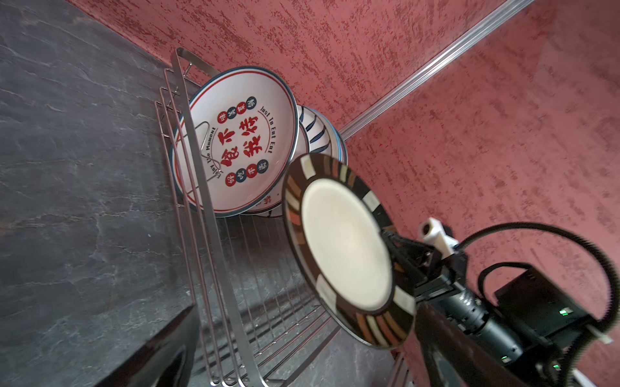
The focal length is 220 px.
Query: Checking: how far is the point at (126, 197) from the point at (153, 70)? Give it in meters.
Result: ~0.267 m
Query: How far is the point at (153, 70) from me, looking through this camera? Give it in meters.
Result: ~0.402 m
Query: distance from camera to the point at (126, 197)? Give it in meters.
Result: ~0.262 m
